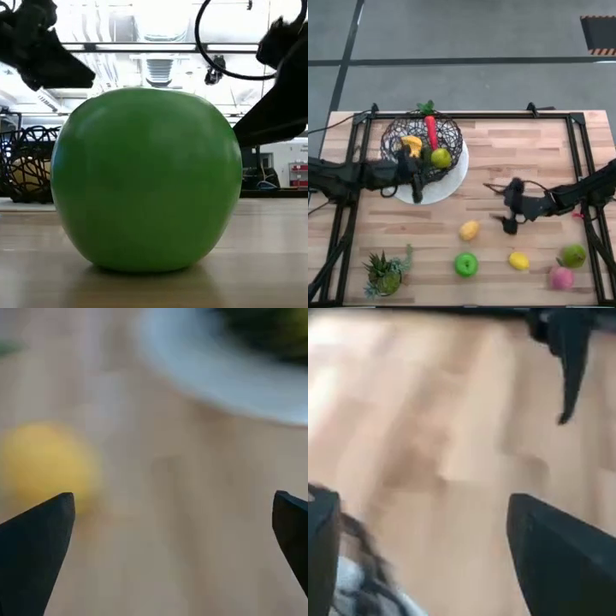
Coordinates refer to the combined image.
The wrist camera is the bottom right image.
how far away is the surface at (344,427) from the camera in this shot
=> about 0.486 meters
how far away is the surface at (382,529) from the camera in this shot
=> about 0.383 meters
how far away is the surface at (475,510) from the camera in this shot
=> about 0.406 meters
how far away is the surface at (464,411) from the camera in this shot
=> about 0.518 meters
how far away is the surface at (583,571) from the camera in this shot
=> about 0.078 meters
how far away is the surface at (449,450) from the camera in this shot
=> about 0.466 meters
